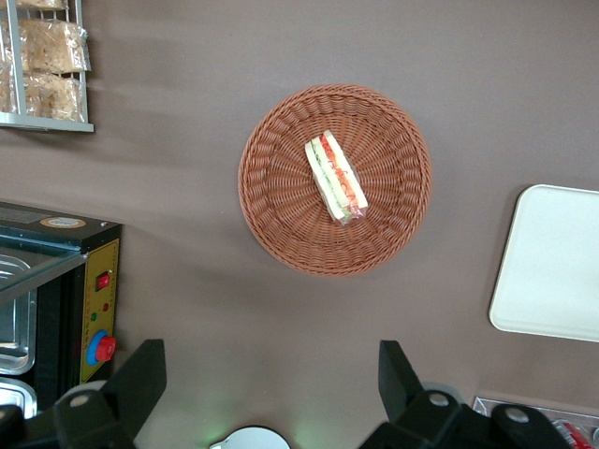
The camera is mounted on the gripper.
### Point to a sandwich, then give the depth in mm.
(335, 177), 511 millimeters

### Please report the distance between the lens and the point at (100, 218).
approx. 630 millimeters

